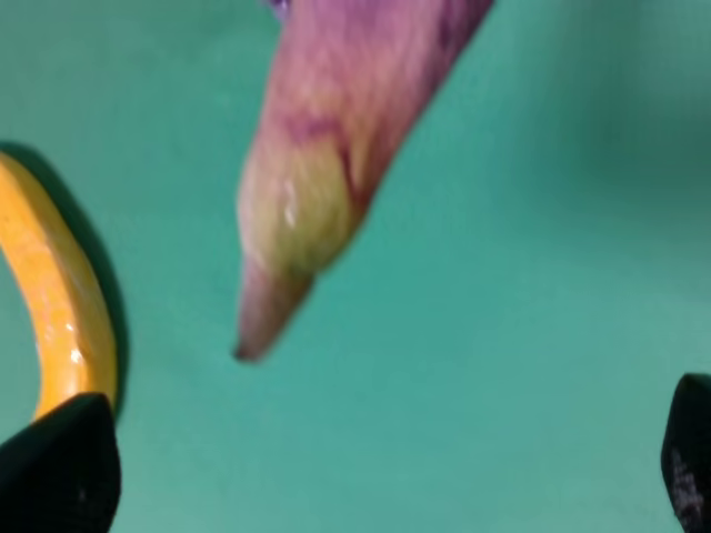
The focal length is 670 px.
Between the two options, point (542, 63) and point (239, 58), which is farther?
point (239, 58)

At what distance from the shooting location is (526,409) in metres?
0.331

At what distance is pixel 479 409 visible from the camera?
33.6 cm

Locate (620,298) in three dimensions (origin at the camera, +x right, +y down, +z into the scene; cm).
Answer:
(12.5, 1.6, 32.1)

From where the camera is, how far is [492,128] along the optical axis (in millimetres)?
335

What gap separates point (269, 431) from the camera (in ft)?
1.186

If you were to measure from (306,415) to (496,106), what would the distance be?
0.610 ft

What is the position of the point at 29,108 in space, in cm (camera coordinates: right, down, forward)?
(-18.9, -9.0, 39.7)

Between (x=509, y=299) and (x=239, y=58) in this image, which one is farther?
(x=239, y=58)

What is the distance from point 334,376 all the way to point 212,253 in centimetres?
9.5

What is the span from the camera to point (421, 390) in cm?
34.2

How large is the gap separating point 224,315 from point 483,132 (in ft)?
0.547

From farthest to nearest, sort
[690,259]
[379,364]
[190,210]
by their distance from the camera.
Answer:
[190,210] > [379,364] > [690,259]

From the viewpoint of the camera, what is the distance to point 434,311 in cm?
34.1

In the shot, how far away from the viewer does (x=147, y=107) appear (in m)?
0.380

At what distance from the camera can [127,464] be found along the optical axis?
1.250 feet

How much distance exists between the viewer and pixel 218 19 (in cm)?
37.0

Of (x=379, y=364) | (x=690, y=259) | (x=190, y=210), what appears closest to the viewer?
(x=690, y=259)

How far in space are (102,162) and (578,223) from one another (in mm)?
260

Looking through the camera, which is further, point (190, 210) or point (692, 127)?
point (190, 210)

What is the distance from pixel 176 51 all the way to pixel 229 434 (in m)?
0.212

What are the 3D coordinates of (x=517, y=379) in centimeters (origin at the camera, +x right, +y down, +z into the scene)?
(7.9, 5.7, 33.2)

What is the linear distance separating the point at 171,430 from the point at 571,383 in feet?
0.700
